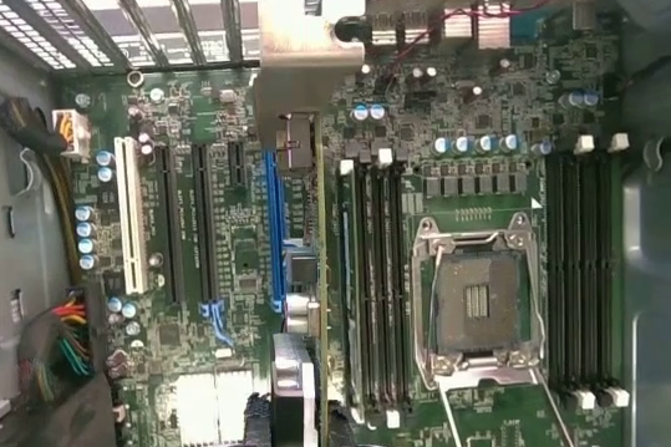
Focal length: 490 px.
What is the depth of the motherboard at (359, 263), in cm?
28.7
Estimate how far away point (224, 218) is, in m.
0.283
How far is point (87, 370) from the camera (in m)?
0.263
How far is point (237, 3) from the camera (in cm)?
20.1
